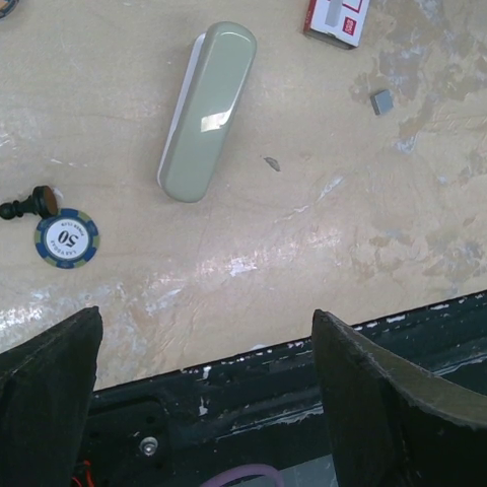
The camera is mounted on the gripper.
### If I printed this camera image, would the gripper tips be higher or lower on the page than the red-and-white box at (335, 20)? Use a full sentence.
In the camera image, the gripper tips appear lower than the red-and-white box at (335, 20).

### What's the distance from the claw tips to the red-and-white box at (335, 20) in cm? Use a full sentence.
The red-and-white box lies roughly 24.0 cm from the fingertips.

